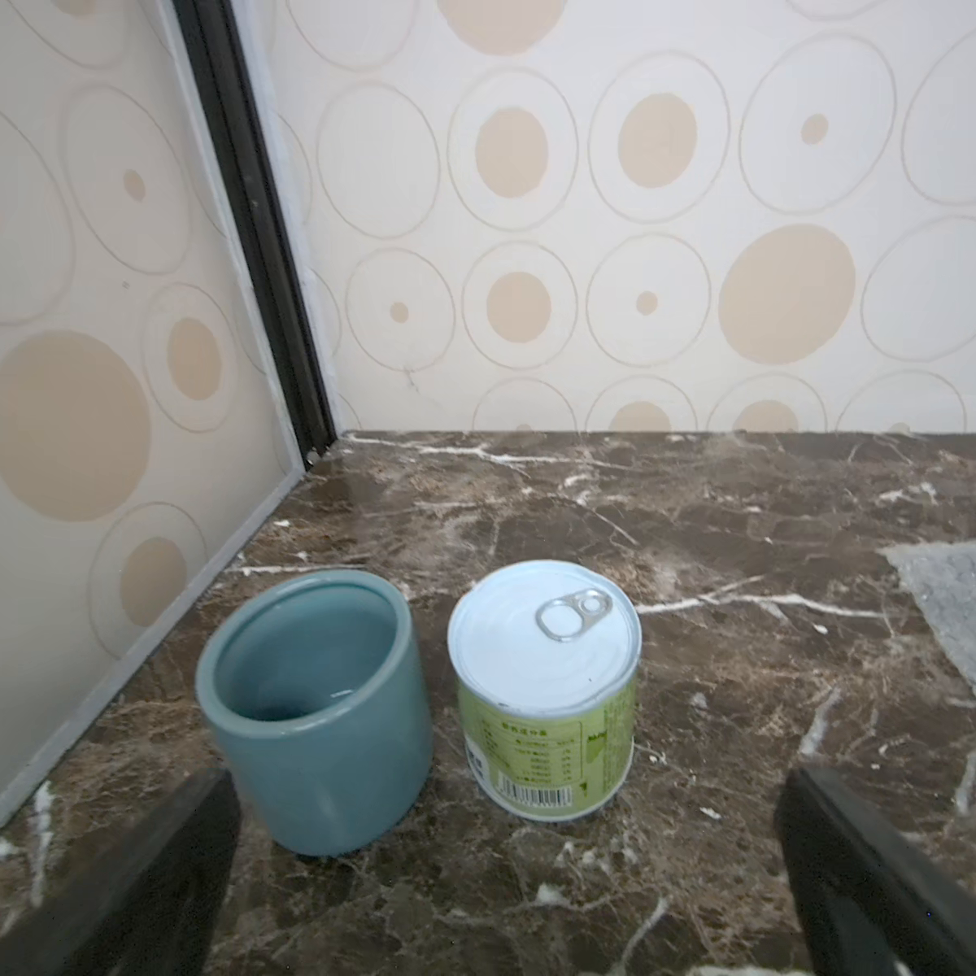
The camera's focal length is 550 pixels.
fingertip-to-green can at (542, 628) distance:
12 centimeters.
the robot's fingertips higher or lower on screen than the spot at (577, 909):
Higher.
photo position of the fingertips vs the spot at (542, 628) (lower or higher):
Lower.
